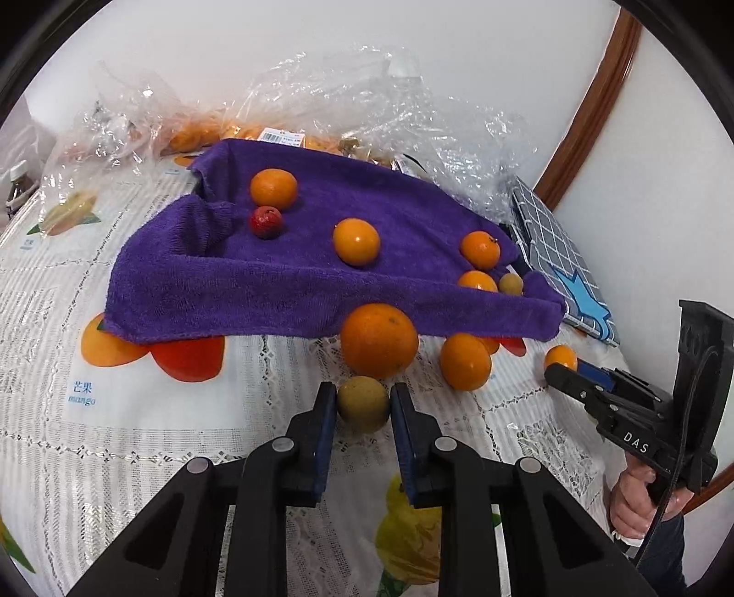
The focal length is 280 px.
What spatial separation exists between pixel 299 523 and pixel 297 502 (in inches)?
1.54

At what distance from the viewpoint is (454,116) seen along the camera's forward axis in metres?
0.302

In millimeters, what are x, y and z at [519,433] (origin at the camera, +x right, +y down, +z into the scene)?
(108, 79, 160)

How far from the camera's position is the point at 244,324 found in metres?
0.135

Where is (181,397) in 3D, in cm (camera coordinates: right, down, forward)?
(-8.0, 3.5, 10.3)

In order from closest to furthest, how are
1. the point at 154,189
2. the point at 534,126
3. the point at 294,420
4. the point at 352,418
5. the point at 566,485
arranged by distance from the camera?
the point at 294,420
the point at 352,418
the point at 566,485
the point at 154,189
the point at 534,126

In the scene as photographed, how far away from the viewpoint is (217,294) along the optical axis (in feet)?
0.390

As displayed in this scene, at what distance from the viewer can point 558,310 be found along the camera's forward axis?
234 mm

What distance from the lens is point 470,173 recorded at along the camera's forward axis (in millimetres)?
350

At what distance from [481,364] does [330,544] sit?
0.125 metres

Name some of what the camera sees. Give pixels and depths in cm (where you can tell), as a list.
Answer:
- smaller orange [464, 362]: 15.5 cm
- small red fruit [265, 222]: 17.8 cm
- small brown-green fruit [364, 403]: 11.1 cm
- purple towel [321, 276]: 13.5 cm
- bottle [19, 184]

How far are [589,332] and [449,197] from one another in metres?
0.281

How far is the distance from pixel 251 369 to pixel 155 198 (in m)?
0.188

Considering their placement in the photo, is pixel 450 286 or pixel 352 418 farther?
pixel 450 286

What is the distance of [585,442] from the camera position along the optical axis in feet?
0.570

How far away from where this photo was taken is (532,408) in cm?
18.1

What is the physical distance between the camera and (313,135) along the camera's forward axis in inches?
12.01

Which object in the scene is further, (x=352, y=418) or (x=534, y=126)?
(x=534, y=126)
